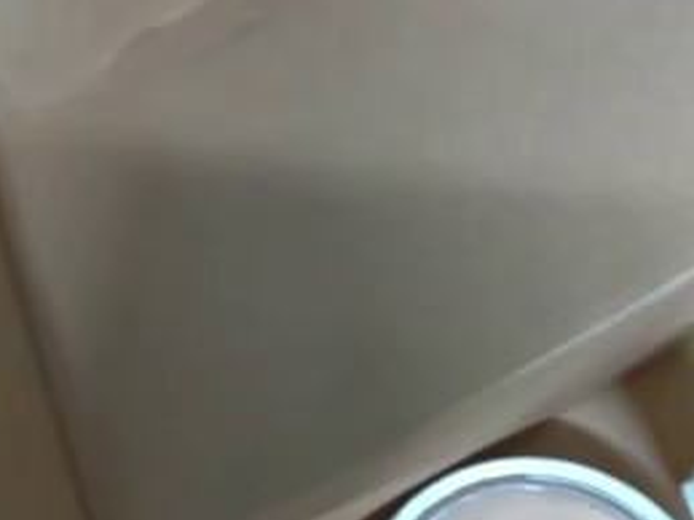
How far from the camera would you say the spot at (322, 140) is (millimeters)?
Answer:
It's about 194 mm away.
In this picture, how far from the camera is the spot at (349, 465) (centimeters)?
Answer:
The depth is 16.1 cm.
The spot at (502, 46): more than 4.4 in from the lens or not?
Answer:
Yep.
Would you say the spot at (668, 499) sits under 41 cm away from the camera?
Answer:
Yep.
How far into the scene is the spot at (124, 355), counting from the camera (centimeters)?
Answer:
Close to 18.1 cm.
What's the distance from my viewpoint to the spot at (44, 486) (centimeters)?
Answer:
16.0 cm.
